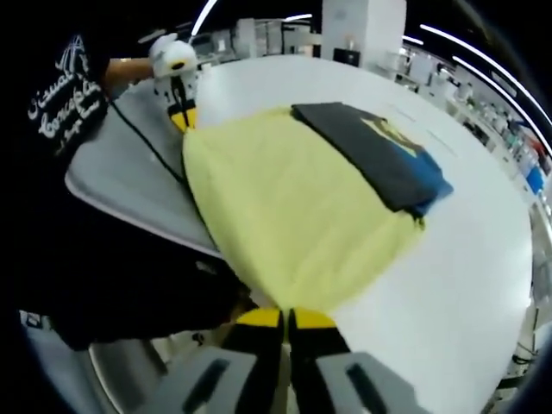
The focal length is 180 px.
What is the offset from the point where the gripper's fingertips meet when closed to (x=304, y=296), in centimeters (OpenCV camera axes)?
(0.4, -0.1, -0.5)

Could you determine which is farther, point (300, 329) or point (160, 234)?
point (160, 234)

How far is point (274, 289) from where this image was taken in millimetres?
124

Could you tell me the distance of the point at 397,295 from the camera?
13.9 cm

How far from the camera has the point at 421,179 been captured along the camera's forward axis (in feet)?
0.699

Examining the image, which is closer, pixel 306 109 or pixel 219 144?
pixel 219 144

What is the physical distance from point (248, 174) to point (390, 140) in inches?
10.30

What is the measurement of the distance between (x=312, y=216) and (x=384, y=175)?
131 mm

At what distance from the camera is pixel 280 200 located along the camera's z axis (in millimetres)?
176

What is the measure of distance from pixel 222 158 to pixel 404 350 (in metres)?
0.293

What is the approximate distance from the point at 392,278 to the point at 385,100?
59.3 centimetres

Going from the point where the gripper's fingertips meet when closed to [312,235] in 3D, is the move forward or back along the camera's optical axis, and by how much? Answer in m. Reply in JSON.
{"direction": "forward", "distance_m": 0.027}

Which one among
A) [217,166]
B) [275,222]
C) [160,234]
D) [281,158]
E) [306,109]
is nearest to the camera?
[160,234]

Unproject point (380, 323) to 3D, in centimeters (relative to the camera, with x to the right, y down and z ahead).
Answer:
(8.8, 9.3, 12.8)

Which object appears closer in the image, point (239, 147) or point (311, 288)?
point (311, 288)

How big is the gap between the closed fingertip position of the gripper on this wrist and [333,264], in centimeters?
3.7

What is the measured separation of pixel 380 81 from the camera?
0.638 m

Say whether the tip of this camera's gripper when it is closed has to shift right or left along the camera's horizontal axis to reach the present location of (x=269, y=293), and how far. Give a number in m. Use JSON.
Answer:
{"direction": "left", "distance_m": 0.022}

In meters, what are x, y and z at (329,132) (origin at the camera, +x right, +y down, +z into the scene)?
(0.072, -0.142, 0.258)

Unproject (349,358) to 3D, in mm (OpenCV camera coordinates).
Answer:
(26, 53, 52)

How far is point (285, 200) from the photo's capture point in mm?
177

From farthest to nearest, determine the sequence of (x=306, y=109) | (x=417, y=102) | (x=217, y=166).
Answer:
(x=417, y=102), (x=306, y=109), (x=217, y=166)

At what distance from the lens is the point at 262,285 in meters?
0.127

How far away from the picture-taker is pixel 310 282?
0.129 m

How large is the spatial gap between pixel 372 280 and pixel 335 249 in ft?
0.147

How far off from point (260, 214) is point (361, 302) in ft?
0.401

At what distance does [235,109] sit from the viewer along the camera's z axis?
0.359 meters
